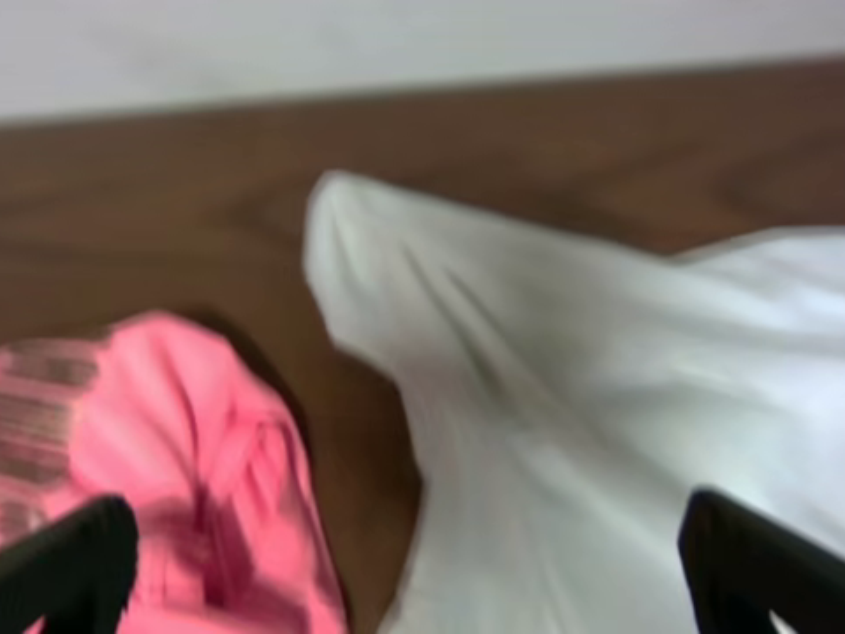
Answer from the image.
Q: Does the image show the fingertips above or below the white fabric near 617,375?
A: below
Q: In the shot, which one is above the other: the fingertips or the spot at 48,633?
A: the fingertips
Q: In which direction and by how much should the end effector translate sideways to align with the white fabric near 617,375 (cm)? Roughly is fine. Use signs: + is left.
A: -11
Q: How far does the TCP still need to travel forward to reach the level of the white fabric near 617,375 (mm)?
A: 169
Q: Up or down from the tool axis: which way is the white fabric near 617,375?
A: down
